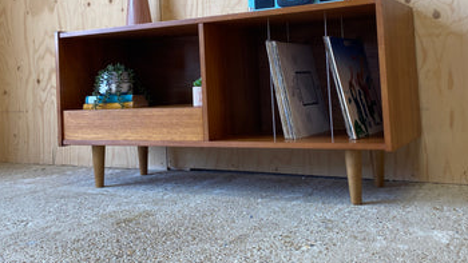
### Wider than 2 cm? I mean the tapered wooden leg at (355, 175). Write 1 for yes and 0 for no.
1

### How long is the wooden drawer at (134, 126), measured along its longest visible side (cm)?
47.2 cm.

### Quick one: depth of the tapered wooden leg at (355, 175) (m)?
2.361 m.

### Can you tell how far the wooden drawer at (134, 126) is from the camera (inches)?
105.3 in.

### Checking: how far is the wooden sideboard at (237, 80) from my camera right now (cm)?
272.7 cm.

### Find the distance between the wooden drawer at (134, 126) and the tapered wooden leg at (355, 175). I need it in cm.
77.7 cm.

